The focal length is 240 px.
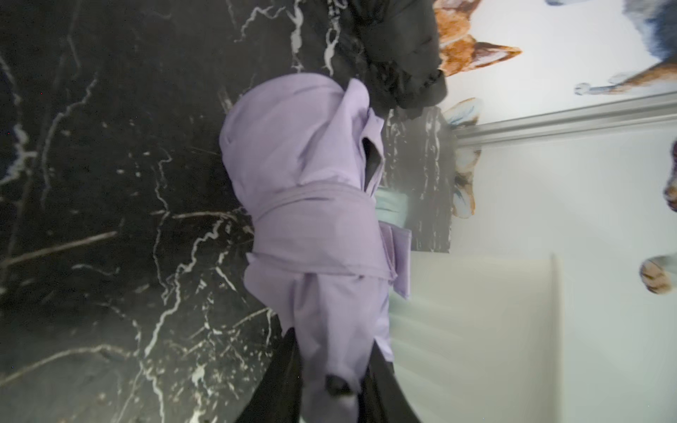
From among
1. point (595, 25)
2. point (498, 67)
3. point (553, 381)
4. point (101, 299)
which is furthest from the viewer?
point (498, 67)

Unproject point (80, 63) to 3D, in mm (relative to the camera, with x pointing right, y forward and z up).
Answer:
(-89, 84, 48)

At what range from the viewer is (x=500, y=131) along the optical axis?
453mm

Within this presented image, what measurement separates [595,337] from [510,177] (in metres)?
0.260

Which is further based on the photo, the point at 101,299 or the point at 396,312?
the point at 396,312

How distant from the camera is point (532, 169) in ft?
1.416

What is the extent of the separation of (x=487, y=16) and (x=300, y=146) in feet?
1.003

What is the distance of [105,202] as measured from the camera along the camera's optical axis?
9.0cm

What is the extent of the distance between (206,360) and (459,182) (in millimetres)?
531

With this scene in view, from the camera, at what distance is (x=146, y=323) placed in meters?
0.101

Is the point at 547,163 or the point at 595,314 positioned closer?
the point at 595,314

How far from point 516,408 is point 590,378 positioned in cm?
39.4

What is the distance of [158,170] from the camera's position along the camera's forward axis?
0.102m

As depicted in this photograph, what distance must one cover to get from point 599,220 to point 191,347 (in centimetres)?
55.1

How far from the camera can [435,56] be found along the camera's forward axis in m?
0.205

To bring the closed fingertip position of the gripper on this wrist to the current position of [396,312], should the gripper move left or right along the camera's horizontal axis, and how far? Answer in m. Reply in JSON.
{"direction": "right", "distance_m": 0.051}

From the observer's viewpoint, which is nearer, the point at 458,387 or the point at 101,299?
the point at 101,299

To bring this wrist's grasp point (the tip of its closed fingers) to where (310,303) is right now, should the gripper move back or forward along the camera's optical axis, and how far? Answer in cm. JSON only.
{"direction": "back", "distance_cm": 2.3}

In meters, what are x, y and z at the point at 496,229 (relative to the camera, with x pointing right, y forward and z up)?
(0.319, 0.455, -0.041)

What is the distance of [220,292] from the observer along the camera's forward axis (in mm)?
124

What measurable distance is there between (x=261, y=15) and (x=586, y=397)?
0.596m

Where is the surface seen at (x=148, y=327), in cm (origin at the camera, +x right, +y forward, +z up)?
(-7.8, 10.2, -4.9)

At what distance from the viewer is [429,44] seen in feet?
0.631

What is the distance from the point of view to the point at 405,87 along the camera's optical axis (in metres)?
0.212

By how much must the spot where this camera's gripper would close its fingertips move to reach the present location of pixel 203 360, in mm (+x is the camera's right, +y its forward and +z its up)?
(-64, 23, -22)

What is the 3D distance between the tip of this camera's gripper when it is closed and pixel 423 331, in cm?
10.2

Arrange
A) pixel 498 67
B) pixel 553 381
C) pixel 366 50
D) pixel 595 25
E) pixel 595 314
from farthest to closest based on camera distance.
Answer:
pixel 595 314
pixel 498 67
pixel 595 25
pixel 366 50
pixel 553 381
